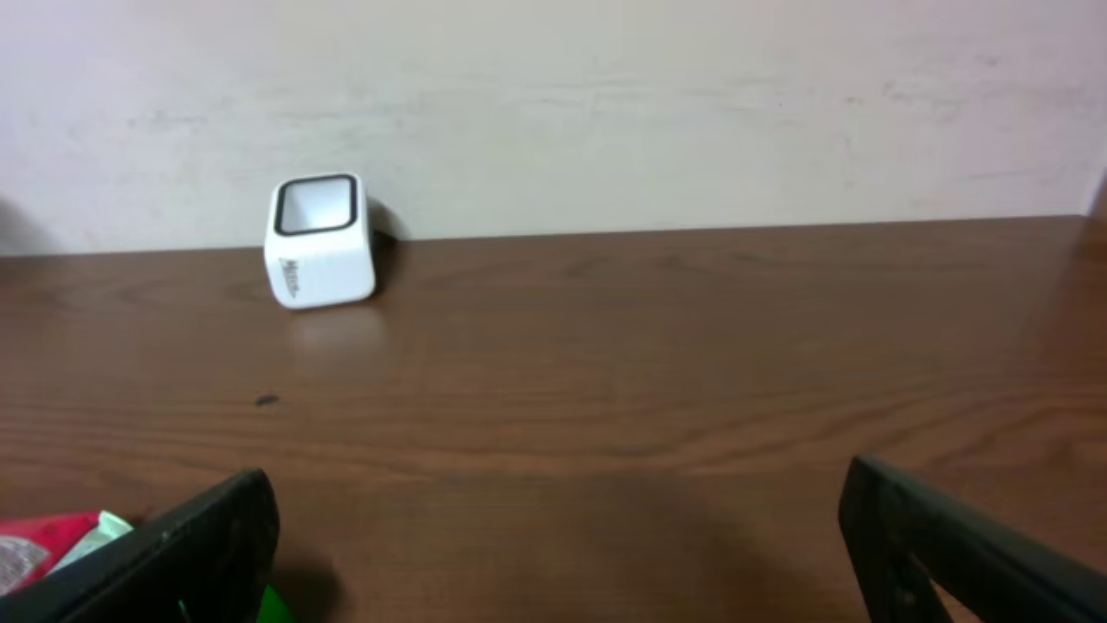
### Which way should the camera turn, left or right, for the white barcode scanner to leave the frame before whatever is at the centre of the current view does?
right

### Does the white barcode scanner appear somewhere other than left of the photo's centre?
no

